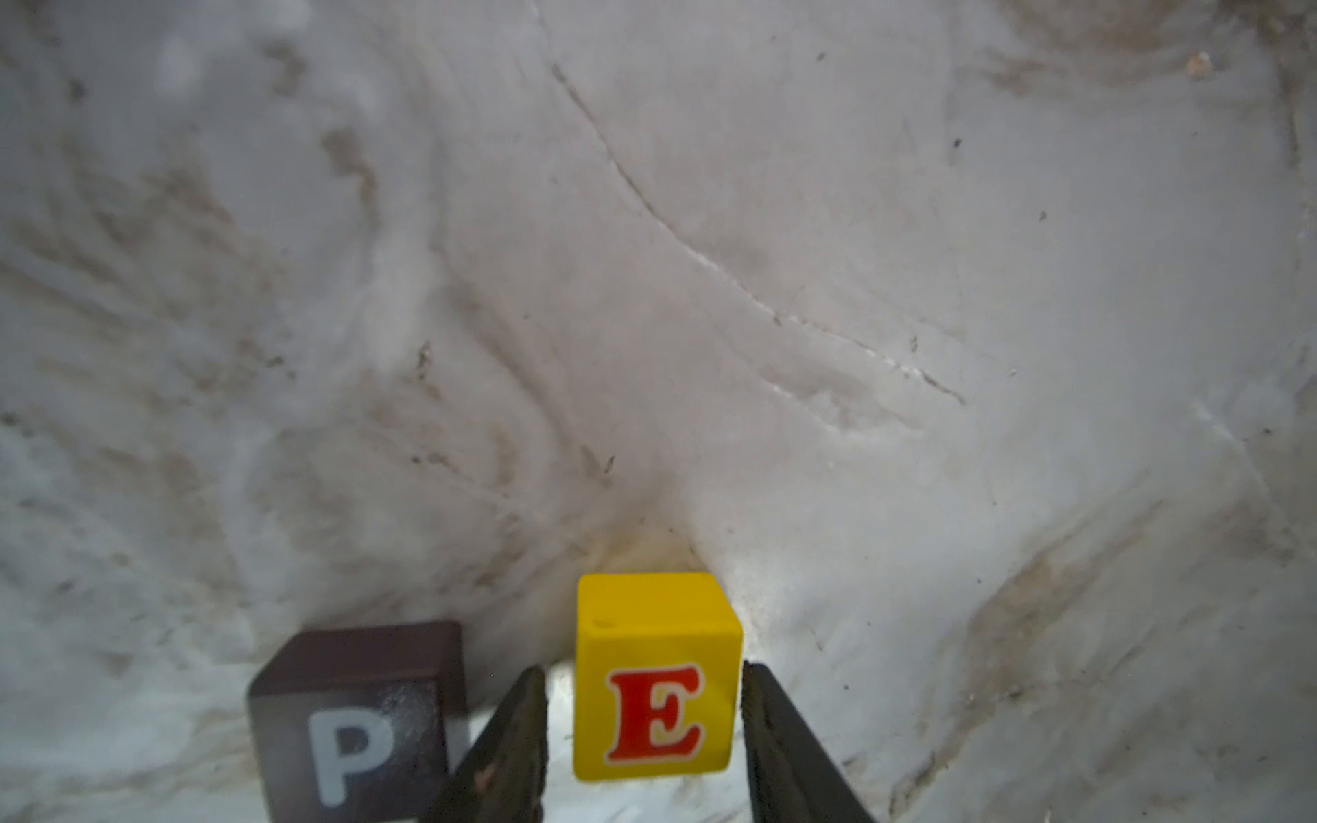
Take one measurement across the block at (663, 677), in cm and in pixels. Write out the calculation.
Real size ≈ 2.8 cm
Edge pixels: (576, 675), (738, 679)
Size in pixels = sqrt((738 - 576)^2 + (679 - 675)^2) = 162 px
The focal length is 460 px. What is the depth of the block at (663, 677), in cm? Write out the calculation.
Distance from the camera = focal length * real size / size in pixels = 460 * 2.8 / 162 = 8.0 cm
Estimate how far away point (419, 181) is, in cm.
7.6
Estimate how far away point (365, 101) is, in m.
0.073
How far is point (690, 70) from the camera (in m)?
0.079
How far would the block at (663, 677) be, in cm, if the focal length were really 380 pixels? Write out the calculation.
Distance from the camera = focal length * real size / size in pixels = 380 * 2.8 / 162 = 6.6 cm
